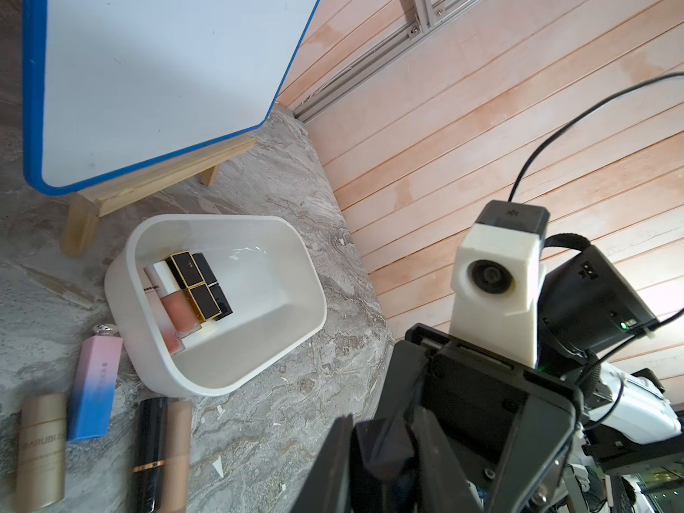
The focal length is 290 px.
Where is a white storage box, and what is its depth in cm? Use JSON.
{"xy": [255, 252], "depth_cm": 41.9}
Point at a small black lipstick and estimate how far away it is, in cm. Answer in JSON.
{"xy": [149, 460], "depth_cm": 22.7}
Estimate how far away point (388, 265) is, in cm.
79.9
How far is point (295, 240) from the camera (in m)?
0.43
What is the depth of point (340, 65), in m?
0.68
